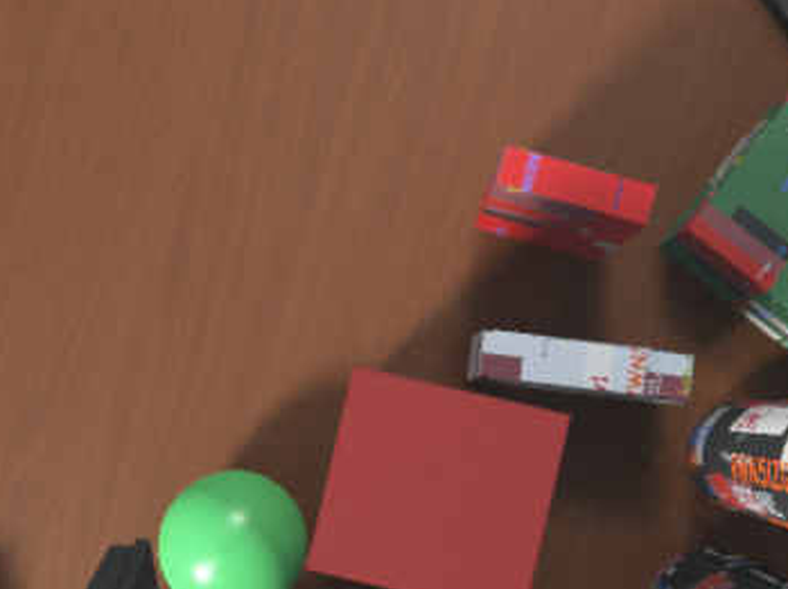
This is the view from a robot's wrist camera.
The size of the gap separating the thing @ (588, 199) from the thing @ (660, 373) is 0.045 metres.
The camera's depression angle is 84 degrees.
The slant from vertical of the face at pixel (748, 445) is 0 degrees.
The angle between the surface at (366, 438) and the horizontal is 0 degrees.
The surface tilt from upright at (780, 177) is 90 degrees.
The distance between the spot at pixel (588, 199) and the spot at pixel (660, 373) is 0.085 metres.
